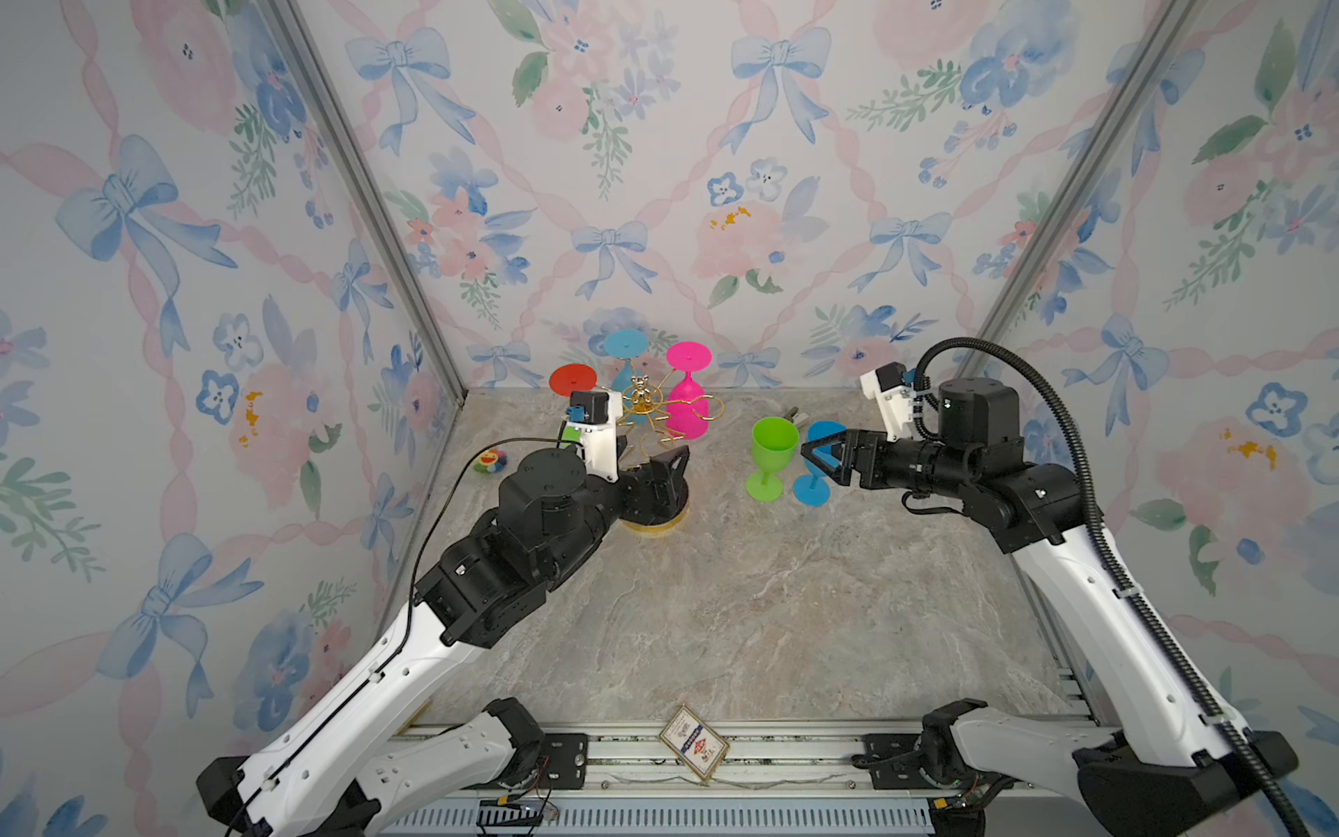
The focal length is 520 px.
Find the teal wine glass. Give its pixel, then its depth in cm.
(625, 345), 88.1 cm
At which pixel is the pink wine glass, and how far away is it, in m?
(687, 402), 0.809 m
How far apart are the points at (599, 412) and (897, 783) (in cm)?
68.3
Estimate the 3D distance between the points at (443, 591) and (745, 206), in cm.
81.3
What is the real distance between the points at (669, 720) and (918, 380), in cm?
59.8
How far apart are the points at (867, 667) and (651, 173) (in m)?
0.904
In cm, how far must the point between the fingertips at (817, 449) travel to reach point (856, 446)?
9.7
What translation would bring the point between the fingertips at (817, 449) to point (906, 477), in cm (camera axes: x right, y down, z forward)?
7.0, 3.0, -10.6
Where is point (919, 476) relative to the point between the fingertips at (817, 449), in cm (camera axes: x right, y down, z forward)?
7.9, 2.9, -11.7
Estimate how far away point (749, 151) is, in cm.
86.2
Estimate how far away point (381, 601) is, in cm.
95.8
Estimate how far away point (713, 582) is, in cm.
94.1
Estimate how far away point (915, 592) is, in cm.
92.9
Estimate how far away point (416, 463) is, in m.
1.092
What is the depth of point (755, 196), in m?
0.926
